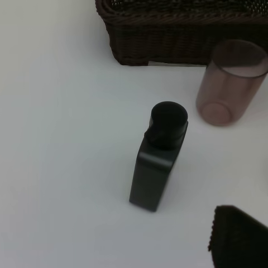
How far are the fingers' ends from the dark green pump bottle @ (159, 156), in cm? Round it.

18

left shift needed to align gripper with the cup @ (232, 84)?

no

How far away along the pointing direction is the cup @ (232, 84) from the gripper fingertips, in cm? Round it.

27

